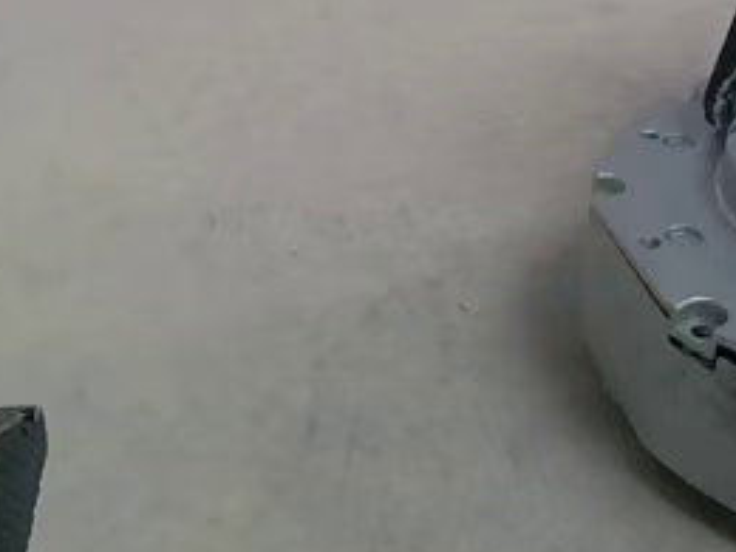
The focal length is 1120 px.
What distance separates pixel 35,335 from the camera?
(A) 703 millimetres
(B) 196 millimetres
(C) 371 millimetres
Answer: B
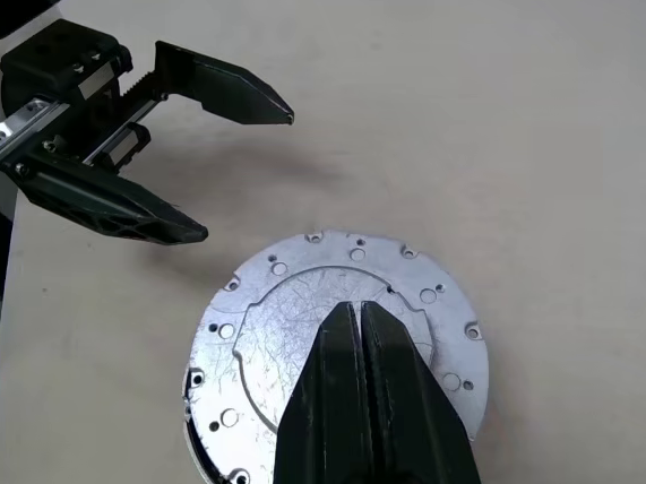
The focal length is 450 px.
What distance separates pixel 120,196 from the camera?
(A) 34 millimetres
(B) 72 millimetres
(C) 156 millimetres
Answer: C
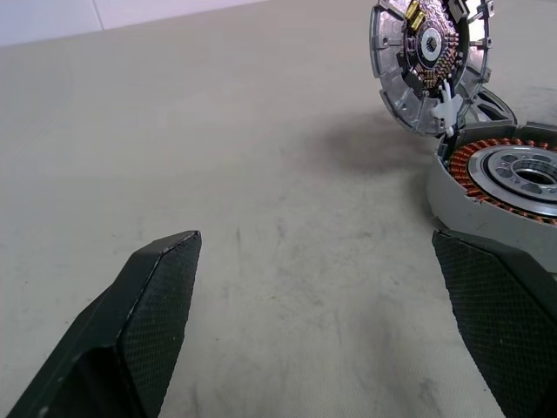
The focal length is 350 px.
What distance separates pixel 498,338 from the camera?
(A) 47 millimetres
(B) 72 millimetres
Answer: B
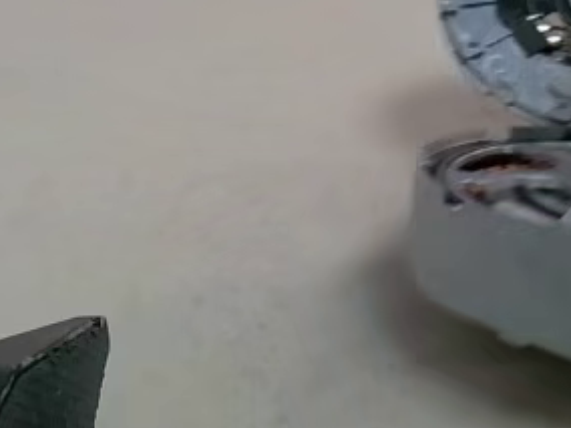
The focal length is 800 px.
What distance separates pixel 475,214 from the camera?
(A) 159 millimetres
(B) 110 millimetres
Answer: A
